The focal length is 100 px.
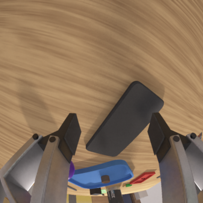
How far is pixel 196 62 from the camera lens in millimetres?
126

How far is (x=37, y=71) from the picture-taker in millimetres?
117

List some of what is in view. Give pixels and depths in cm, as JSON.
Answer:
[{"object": "tray", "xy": [95, 176], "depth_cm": 25.4}, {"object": "plug", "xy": [127, 185], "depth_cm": 32.4}, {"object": "cylinder", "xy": [105, 179], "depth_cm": 23.8}, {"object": "phone", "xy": [125, 120], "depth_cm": 15.5}, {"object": "pencil", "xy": [72, 188], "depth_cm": 30.0}, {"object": "cube", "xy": [95, 191], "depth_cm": 28.6}]

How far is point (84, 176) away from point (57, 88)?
261 millimetres

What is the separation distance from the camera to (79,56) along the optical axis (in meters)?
0.116

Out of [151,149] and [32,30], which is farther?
[151,149]

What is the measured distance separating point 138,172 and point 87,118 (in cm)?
29.7

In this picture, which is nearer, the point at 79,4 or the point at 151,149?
the point at 79,4

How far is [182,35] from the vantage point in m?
0.105

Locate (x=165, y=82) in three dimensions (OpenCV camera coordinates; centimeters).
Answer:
(10.1, -3.1, 14.0)

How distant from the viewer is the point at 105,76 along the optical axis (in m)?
0.130

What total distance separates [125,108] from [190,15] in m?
0.208

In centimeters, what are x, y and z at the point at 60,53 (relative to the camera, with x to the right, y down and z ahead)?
(-5.2, -5.8, 11.1)

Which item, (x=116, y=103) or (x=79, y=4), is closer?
(x=79, y=4)

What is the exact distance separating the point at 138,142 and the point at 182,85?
0.145 metres

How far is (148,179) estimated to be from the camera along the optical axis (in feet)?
1.170

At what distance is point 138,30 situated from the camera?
0.104 metres

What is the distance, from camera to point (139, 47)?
0.378 feet
